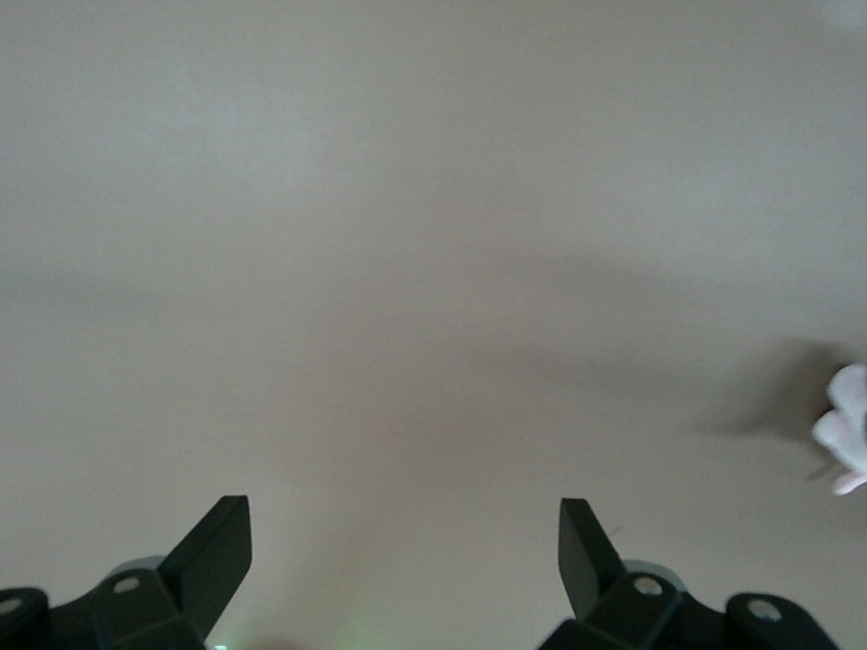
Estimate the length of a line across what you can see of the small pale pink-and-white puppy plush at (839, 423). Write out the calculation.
True size ≈ 14.4 cm
Edges: (839, 370), (839, 493)
Size in the image = 493 - 370 = 123 px
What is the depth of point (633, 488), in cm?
61.9
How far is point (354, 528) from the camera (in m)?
0.630
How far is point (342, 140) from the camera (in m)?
0.522
